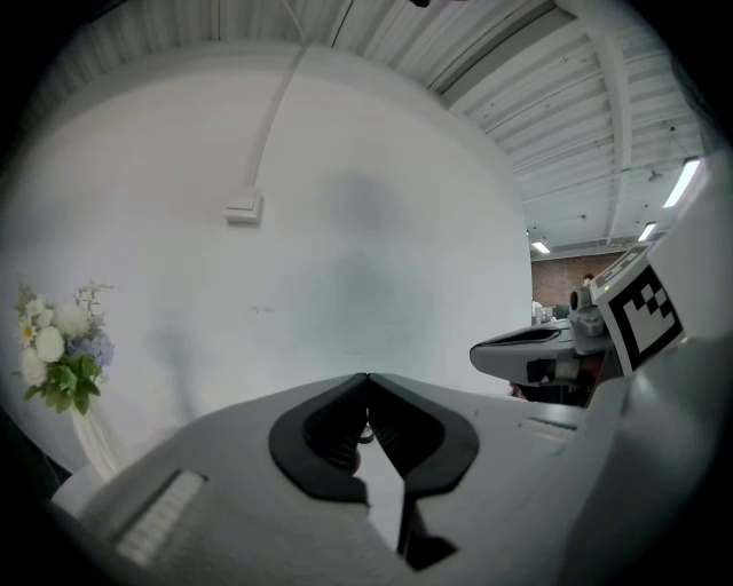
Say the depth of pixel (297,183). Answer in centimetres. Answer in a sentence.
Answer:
Looking through the camera, pixel (297,183) is about 43.3 cm away.
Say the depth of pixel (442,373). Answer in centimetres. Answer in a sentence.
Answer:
Looking through the camera, pixel (442,373) is about 64.6 cm away.
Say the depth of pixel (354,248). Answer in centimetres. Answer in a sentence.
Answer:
Looking through the camera, pixel (354,248) is about 50.3 cm away.
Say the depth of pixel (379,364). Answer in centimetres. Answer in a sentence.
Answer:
Looking through the camera, pixel (379,364) is about 52.6 cm away.
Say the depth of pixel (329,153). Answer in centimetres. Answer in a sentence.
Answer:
Looking through the camera, pixel (329,153) is about 47.1 cm away.
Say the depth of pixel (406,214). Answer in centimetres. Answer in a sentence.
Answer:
Looking through the camera, pixel (406,214) is about 58.5 cm away.
